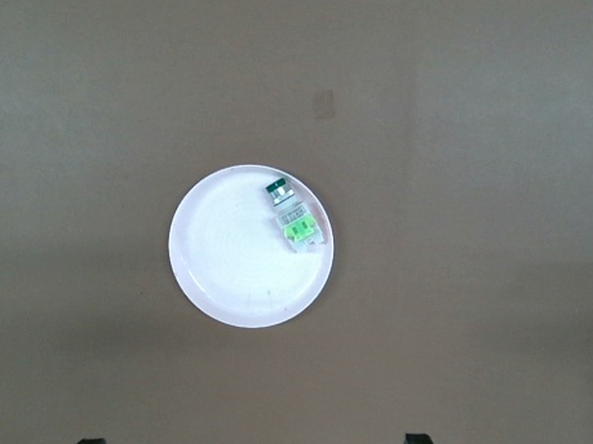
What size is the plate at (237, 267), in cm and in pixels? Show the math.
Real size ≈ 18.6 cm
Opposite edges: (169, 246), (333, 246)
Size in pixels = 333 − 169 = 164 px
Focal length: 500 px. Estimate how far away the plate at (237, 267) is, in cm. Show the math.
Depth = focal length × real size ÷ size in pixels = 500 × 18.6 ÷ 164 = 56.7 cm
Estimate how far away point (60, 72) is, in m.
0.55
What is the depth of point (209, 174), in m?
0.55
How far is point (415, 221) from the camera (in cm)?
57.0
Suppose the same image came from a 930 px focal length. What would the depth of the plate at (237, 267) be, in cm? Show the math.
Depth = focal length × real size ÷ size in pixels = 930 × 18.6 ÷ 164 = 105.5 cm
